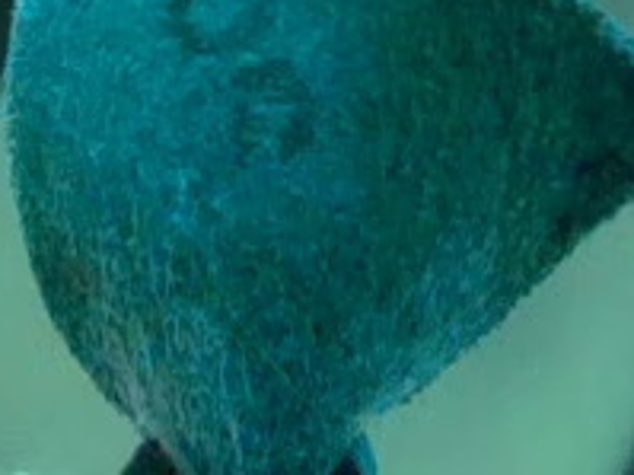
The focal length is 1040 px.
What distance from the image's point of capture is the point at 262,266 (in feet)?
0.268

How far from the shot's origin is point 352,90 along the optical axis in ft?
0.281

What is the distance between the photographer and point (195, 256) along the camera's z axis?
0.268 feet

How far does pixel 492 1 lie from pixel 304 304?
0.031m

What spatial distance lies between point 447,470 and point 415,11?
17.8cm

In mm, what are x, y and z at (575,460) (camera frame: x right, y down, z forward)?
(59, 51, 251)

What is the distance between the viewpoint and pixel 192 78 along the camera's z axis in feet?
0.277

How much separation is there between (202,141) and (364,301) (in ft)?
0.059

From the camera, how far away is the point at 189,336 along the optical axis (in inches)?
3.22

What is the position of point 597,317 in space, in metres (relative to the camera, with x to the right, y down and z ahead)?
(0.064, 0.018, 0.248)

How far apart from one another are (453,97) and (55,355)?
17.7 cm

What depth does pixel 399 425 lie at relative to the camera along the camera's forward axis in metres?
0.249

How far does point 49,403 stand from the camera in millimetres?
245

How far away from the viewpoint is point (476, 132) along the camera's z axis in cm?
8.8

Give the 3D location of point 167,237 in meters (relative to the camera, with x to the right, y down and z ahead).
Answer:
(-0.012, 0.000, 0.082)

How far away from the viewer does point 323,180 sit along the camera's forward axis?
0.274ft

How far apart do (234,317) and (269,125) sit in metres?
0.016
